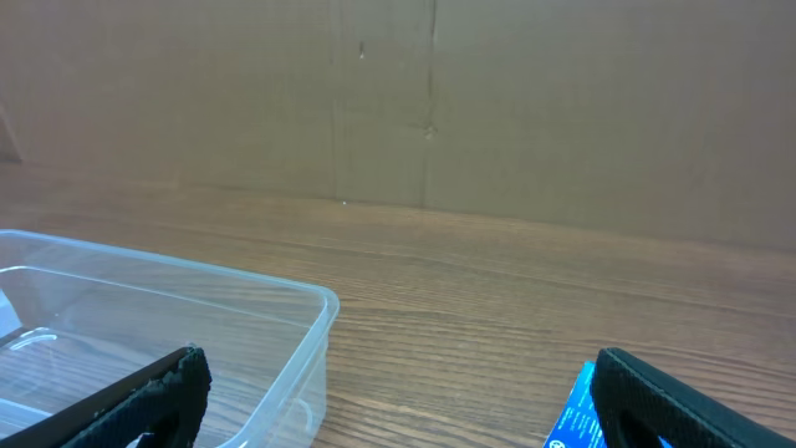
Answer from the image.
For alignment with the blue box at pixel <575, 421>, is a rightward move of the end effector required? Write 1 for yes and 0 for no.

1

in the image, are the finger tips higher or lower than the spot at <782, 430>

Higher.

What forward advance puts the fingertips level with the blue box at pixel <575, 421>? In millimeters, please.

Around 117 mm.

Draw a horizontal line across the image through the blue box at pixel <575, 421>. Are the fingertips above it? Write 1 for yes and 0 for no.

1.

